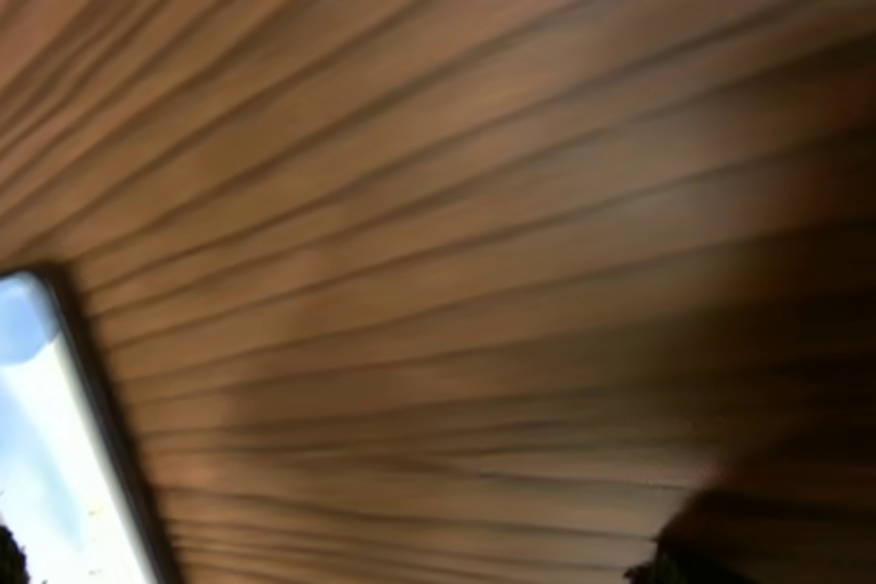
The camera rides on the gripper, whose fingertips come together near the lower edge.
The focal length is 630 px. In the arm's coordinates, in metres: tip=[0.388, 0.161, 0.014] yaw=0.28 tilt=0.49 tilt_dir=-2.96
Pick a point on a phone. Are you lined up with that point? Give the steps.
Phone: pixel (14, 364)
Spot straight below the gripper: (419, 481)
Gap right in the picture ≈ -0.108 m
Gap up in the picture ≈ 0.004 m
Picture right, in the arm's axes = (cos(yaw), sin(yaw)) = (cos(0.28), sin(0.28)) = (0.961, 0.276)
Picture up, in the arm's axes = (-sin(yaw), cos(yaw)) = (-0.276, 0.961)
Move = gap right × picture right + gap up × picture up = -0.108 × (0.961, 0.276) + 0.004 × (-0.276, 0.961) = (-0.105, -0.026) m
Target = tip + move = (0.388, 0.161) + (-0.105, -0.026) = (0.283, 0.135) m
Distance to move = √((-0.105)² + (-0.026)²) = 0.108 m
Lined up (within 0.02 m)? 0.108 ≥ 0.02, so no
